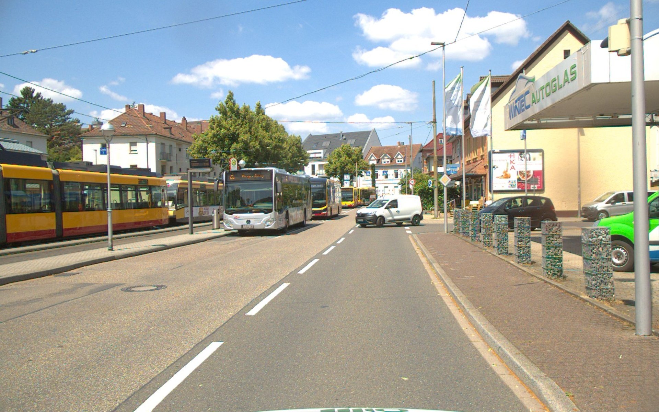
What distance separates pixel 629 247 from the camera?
10951 millimetres

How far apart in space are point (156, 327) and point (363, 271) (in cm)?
620

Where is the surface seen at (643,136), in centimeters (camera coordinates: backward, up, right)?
(-590, 67, 328)

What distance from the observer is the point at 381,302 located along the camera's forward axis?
27.3 feet

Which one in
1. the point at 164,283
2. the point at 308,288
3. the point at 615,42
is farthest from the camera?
the point at 164,283

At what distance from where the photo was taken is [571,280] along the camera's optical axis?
9618mm

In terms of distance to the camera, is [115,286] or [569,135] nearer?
[115,286]

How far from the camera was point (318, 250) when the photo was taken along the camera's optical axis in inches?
685

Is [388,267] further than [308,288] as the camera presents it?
Yes

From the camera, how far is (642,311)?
6.83m

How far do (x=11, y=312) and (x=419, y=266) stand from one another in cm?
862

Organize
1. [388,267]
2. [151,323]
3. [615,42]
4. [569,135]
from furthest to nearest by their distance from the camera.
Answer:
[569,135] → [388,267] → [151,323] → [615,42]

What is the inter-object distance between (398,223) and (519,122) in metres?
17.9

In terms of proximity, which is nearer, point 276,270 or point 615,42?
point 615,42

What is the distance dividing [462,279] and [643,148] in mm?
4836

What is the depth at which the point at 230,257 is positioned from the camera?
15050 mm

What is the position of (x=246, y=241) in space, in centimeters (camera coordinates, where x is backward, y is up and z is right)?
(-2184, -144, -347)

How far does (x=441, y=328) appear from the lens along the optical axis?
6780 millimetres

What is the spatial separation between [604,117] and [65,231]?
21.3 meters

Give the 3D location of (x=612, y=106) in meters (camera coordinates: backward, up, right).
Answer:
(-16.79, 2.78, 8.41)

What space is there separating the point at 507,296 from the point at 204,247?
42.5 feet

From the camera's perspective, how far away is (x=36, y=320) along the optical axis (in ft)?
23.8

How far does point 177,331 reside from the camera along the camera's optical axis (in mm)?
6492
